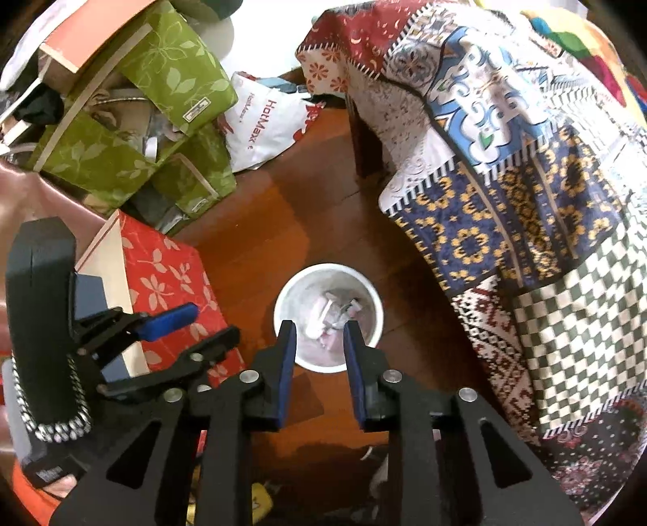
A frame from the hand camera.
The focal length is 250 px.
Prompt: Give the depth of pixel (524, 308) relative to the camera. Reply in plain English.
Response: About 18.5 cm from the camera.

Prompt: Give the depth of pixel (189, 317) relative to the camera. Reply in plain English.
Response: About 18.0 cm from the camera.

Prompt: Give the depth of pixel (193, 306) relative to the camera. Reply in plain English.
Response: About 18.5 cm from the camera.

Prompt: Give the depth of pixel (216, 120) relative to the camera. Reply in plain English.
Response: About 67.2 cm from the camera.

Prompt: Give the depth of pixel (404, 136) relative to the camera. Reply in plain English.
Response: About 26.8 cm from the camera.

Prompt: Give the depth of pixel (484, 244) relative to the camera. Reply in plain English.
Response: About 21.8 cm from the camera.

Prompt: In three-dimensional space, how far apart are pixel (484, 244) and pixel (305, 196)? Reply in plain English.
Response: The distance is about 55.7 cm.

